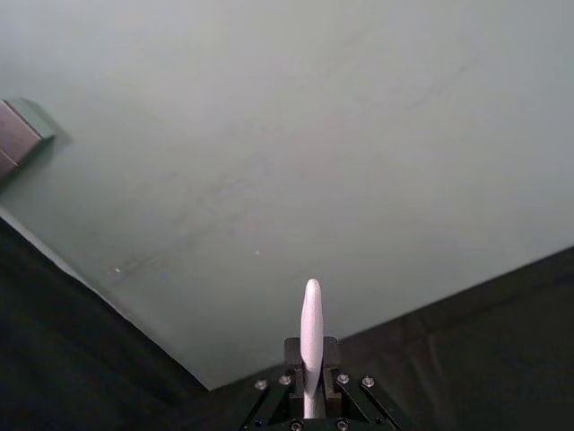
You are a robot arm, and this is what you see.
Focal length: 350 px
From where the picture was taken, point column 204, row 114 is about 64.4 centimetres away.
The depth at point column 239, row 80 is 60.9 centimetres.
Relative to the camera, point column 21, row 146 sits at a depth of 66.6 centimetres.
Point column 180, row 227 has a depth from the camera of 76.5 centimetres.
The direct distance between point column 239, row 80 and point column 512, row 160 works out to 50.3 centimetres.
Looking through the camera, point column 420, row 47 is about 55.8 centimetres away.
